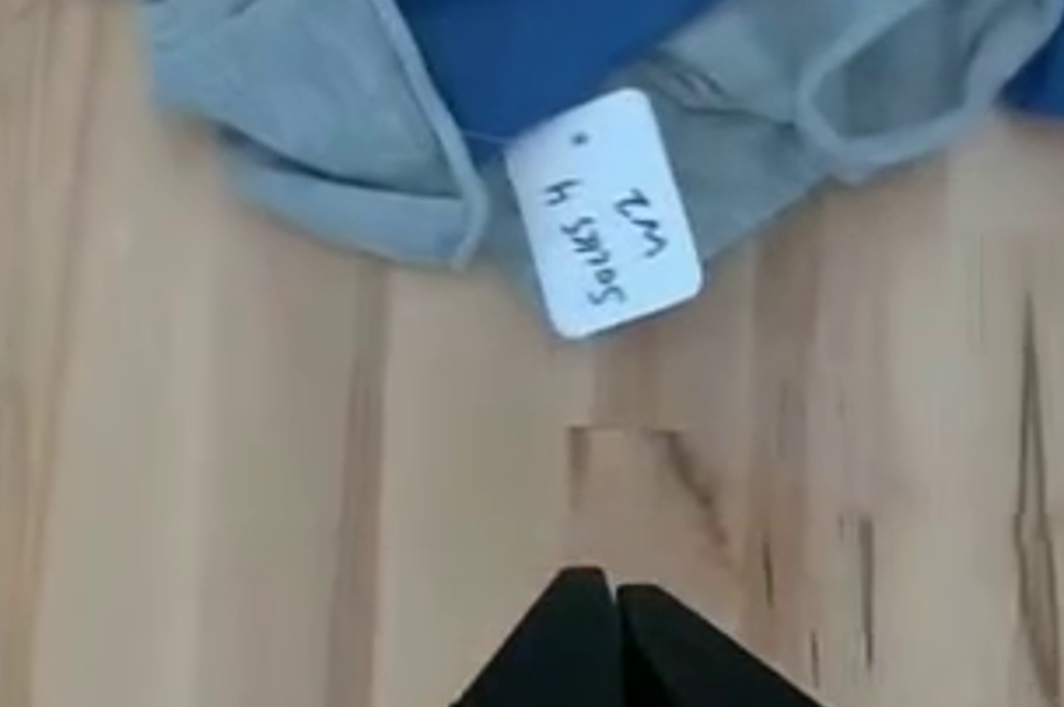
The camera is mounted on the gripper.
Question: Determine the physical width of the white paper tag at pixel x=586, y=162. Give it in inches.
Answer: roughly 1.4in

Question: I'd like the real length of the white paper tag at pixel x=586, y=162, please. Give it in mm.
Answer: roughly 50mm

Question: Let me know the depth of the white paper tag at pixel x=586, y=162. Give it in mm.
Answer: roughly 258mm

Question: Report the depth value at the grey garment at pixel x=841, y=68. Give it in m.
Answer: roughly 0.249m

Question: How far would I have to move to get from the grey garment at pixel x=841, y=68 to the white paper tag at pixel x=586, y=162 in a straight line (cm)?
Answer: roughly 5.9cm

